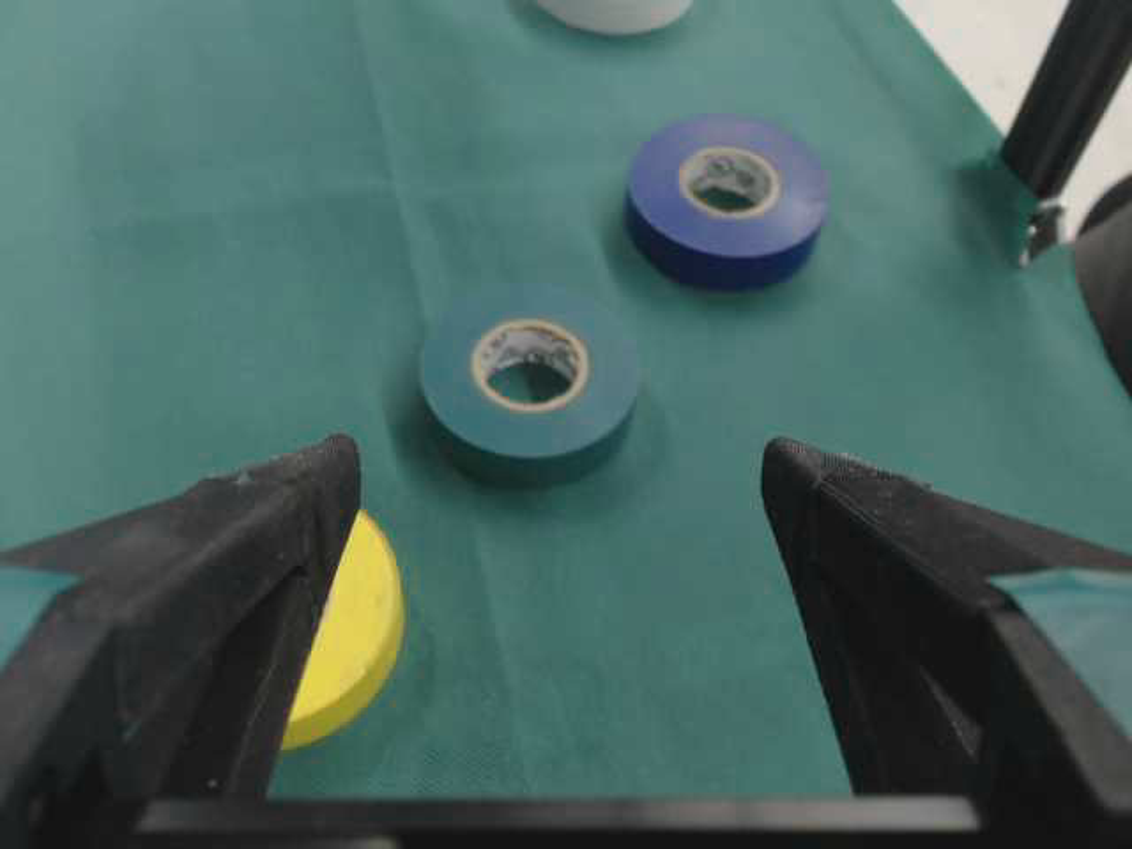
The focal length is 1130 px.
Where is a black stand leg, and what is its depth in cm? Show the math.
Position in the image: (1062, 91)
Opposite edges: (1019, 108), (1092, 139)
Span in the image = √((1092 - 1019)² + (139 - 108)²) = 79 px
Actual span ≈ 2.7 cm
Distance from the camera = focal length · actual span / span in the image = 1130 · 2.7 / 79 = 38.6 cm
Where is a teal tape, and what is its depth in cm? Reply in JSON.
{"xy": [531, 386], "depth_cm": 38.0}
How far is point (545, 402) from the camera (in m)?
0.377
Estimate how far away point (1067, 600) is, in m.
0.097
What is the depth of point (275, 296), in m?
0.399
